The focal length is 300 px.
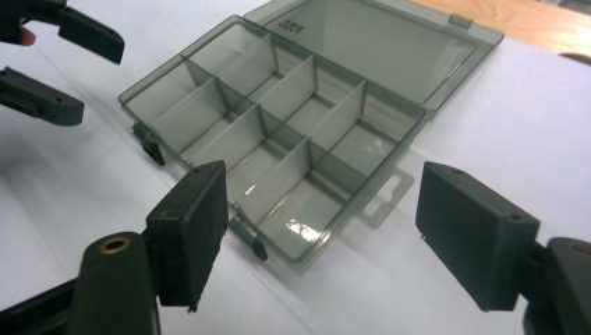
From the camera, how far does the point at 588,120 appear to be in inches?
8.88

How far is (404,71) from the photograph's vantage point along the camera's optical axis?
0.271 metres

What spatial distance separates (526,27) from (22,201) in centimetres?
49.8

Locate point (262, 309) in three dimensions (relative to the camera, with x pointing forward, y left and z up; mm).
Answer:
(188, 20, -88)

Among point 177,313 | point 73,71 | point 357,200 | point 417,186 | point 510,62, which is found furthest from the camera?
point 73,71

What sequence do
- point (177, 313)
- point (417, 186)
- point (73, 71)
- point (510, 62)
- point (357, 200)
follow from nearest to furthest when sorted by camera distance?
point (357, 200), point (177, 313), point (417, 186), point (510, 62), point (73, 71)

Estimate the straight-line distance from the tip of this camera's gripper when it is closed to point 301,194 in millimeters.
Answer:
110

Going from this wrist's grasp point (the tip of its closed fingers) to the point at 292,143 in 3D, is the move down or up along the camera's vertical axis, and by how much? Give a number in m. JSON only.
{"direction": "up", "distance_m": 0.024}

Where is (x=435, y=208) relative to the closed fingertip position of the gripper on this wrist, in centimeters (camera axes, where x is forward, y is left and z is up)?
(-1.9, -3.5, -0.6)

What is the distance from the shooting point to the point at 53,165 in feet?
0.875

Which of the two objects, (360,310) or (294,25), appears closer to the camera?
(360,310)

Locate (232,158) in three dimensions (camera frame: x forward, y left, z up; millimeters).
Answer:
(229, 47, 6)

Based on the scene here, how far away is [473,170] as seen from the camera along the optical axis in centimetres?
21.7

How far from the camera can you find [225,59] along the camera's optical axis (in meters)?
0.299

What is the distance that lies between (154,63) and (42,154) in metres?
0.136

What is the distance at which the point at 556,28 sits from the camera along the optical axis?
30.2 cm

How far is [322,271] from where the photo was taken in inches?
7.65

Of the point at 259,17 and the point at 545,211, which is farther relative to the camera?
the point at 259,17

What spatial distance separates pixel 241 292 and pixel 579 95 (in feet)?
0.968

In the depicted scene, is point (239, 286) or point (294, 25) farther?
point (294, 25)

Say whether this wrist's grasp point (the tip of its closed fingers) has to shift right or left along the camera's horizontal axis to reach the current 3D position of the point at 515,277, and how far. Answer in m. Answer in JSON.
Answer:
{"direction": "right", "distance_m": 0.043}

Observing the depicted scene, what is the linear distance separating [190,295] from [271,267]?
133 mm

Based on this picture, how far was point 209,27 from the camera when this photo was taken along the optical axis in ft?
1.117

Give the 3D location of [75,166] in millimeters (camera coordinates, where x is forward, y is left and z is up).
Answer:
(263, 192, 0)

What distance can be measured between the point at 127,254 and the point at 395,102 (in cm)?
19.1

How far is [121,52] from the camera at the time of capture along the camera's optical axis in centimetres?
22.3

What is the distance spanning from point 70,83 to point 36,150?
85mm
